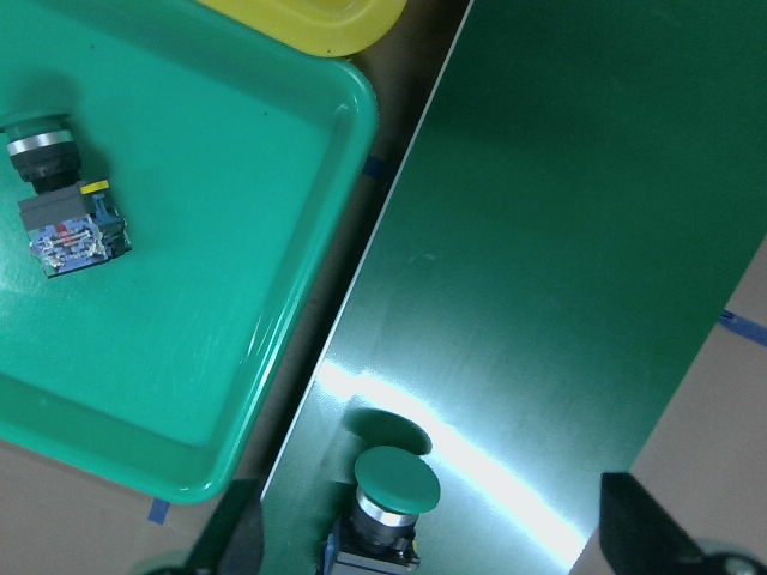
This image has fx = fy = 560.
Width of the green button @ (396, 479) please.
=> approx. 3.9 centimetres
